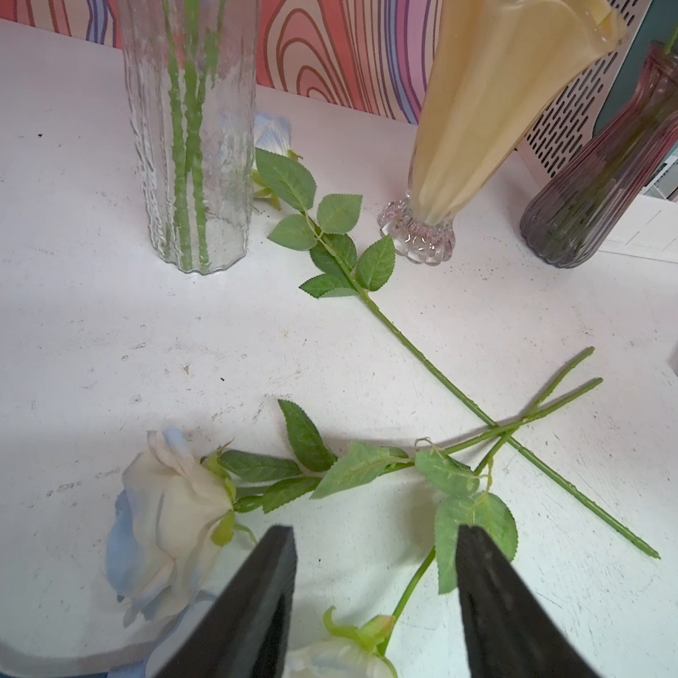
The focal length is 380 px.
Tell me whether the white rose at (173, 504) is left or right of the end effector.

Left

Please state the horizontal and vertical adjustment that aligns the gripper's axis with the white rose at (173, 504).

89 millimeters left, then 52 millimeters down

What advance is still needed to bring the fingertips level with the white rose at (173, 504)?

56 millimeters

